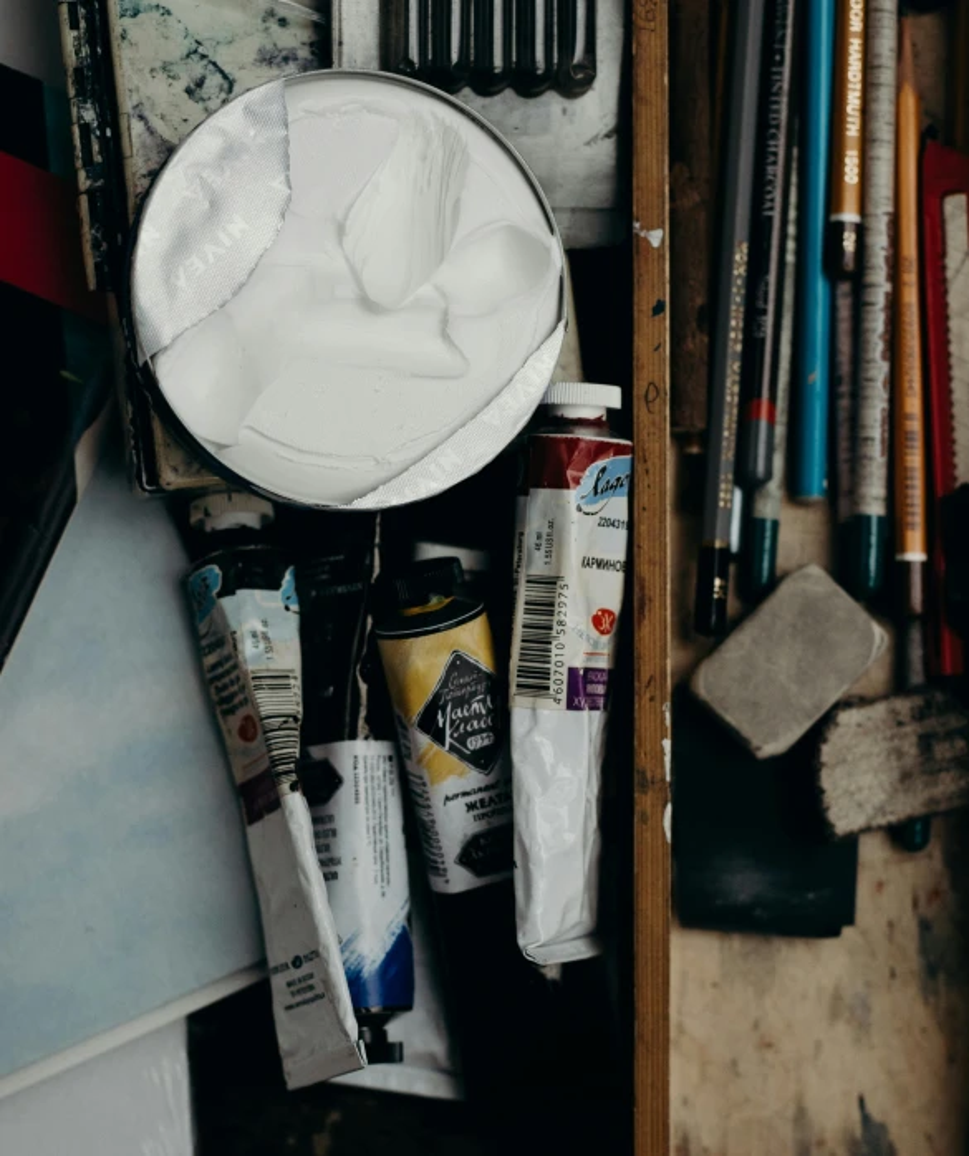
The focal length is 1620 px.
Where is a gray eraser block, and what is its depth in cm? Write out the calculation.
Pixel: (789, 661)
Edge pixels: (727, 724), (852, 598)
Size in pixels = sqrt((852 - 727)**2 + (724 - 598)**2) = 177 px
Actual size ~ 4.8 cm
Depth = focal length * actual size / size in pixels = 1620 * 4.8 / 177 = 43.9 cm
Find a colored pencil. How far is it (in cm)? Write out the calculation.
Pixel: (908, 341)
Edge pixels: (903, 19), (913, 615)
Size in pixels = sqrt((913 - 903)**2 + (615 - 19)**2) = 596 px
Actual size ~ 16.3 cm
Depth = focal length * actual size / size in pixels = 1620 * 16.3 / 596 = 44.3 cm
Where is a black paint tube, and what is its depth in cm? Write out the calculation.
Pixel: (461, 817)
Edge pixels: (421, 563), (511, 1110)
Size in pixels = sqrt((511 - 421)**2 + (1110 - 563)**2) = 554 px
Actual size ~ 13.8 cm
Depth = focal length * actual size / size in pixels = 1620 * 13.8 / 554 = 40.4 cm
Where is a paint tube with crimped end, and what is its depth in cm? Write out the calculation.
Pixel: (567, 666)
Edge pixels: (552, 959), (582, 383)
Size in pixels = sqrt((582 - 552)**2 + (959 - 383)**2) = 577 px
Actual size ~ 14.0 cm
Depth = focal length * actual size / size in pixels = 1620 * 14.0 / 577 = 39.3 cm
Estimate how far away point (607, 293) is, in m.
0.412
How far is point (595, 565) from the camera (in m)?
0.390
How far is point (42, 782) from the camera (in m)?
0.401
